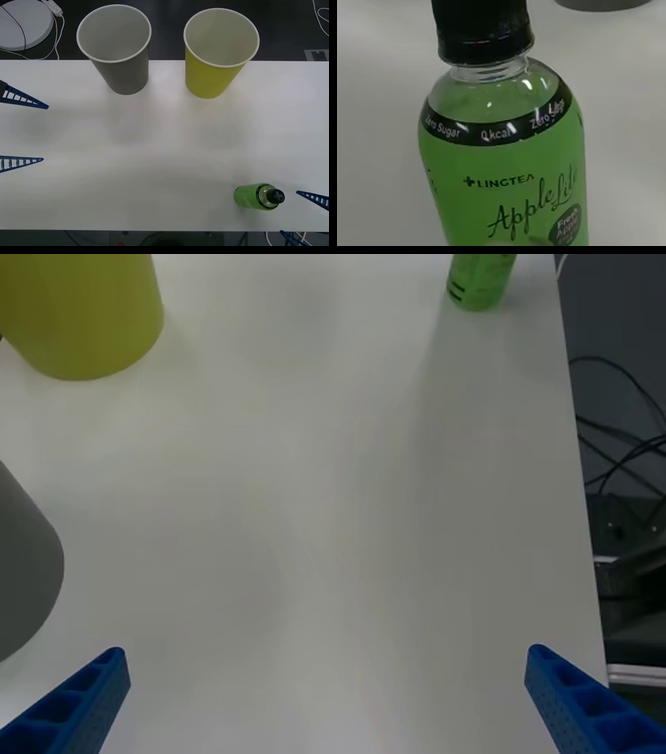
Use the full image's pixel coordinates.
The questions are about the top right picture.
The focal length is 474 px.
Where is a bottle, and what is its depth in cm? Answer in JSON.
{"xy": [511, 187], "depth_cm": 16.0}
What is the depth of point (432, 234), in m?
0.34
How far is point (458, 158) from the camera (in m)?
0.16
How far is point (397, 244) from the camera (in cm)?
34.0
